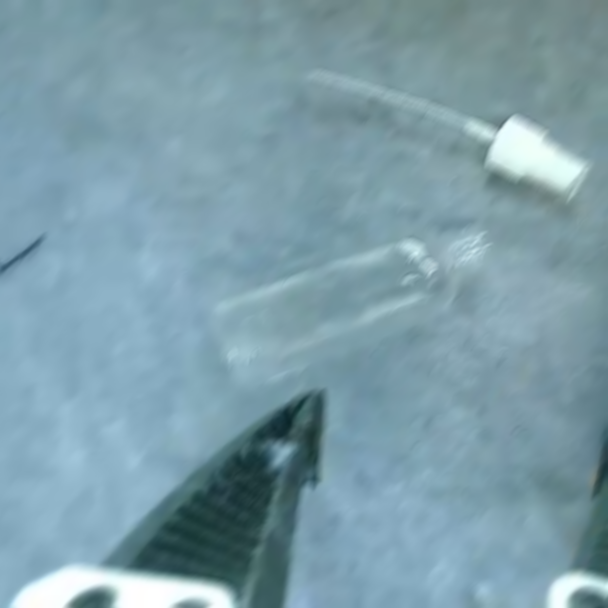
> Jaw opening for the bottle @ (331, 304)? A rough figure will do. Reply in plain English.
0.04 meters, roughly.
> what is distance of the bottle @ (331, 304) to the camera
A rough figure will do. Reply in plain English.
About 0.25 meters from the camera.
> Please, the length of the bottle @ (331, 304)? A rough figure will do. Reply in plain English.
0.12 meters.
